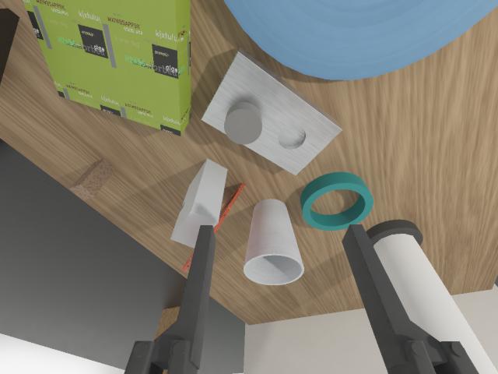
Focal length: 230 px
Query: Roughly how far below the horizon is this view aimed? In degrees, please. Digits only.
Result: 49
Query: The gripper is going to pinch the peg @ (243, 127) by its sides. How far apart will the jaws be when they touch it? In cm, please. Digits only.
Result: 3.8
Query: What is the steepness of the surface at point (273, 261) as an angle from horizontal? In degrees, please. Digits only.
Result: 83
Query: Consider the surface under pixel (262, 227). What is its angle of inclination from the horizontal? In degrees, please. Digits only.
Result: 83
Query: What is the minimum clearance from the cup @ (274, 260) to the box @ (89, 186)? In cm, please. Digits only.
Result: 20.1
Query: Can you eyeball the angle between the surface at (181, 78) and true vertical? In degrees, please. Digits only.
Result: 1
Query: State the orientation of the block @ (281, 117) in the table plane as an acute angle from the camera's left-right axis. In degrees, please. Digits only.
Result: 33
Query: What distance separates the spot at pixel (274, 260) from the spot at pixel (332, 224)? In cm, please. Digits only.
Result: 10.8
